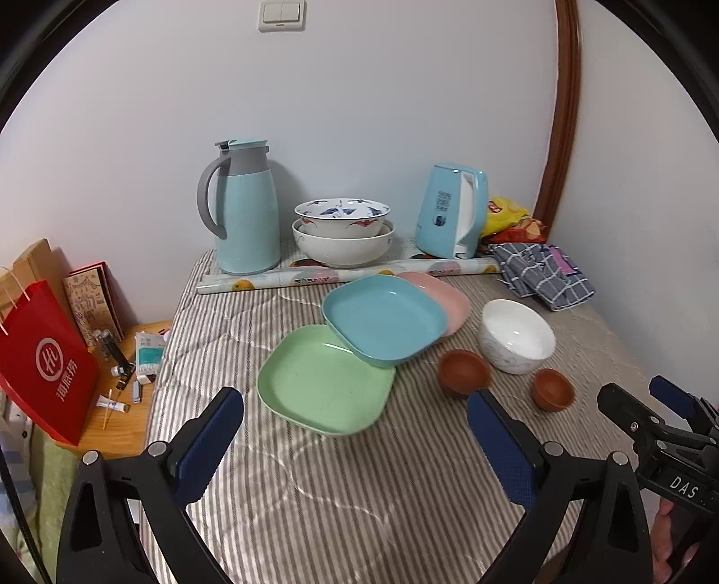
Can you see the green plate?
yes
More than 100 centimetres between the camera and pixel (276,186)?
no
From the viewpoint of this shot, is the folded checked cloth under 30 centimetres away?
no
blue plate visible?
yes
